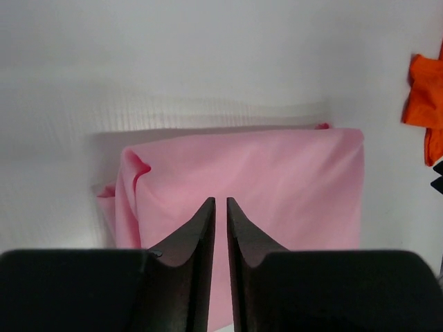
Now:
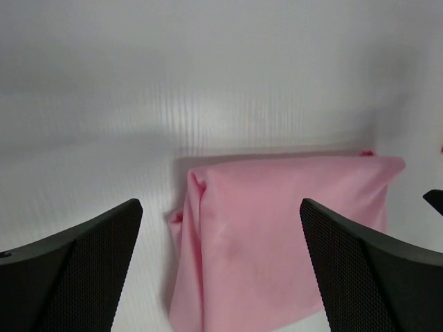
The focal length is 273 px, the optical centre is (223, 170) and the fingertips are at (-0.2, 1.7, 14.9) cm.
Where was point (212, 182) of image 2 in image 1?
[150, 159]
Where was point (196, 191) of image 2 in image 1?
[129, 169]
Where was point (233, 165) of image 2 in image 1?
[174, 140]
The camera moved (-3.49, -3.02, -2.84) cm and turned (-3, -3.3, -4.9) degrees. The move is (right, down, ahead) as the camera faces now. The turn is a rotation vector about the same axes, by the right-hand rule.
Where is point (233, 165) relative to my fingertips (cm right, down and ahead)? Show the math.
Same point in image 1: (174, 140)
Lens distortion: small
Without the rotation = (174, 140) rotated by (3, 3.3, 4.9) degrees = (193, 122)
Disparity in y = 122 - 165 = -43 px
Pixels from centre = 122 - 170 = -48 px
Depth = (focal length * move down - pixels from centre * move ahead) / disparity = (273 * (-3.02) - (-48) * (-2.84)) / (-43) = (-824.46 - 136.32) / (-43) = -960.78 / (-43) = 22.3 cm
Right of the camera = (x - centre x) * depth / focal length = (233 - 223) * 22.3 / 273 = 0.8 cm
Down from the camera = (y - centre y) * depth / focal length = (165 - 170) * 22.3 / 273 = -0.4 cm
Offset = (right, down, depth) - fingertips = (0.8, -0.4, 22.3) - (-0.2, 1.7, 14.9) = (1.0, -2.1, 7.4) cm
Between the fingers? no
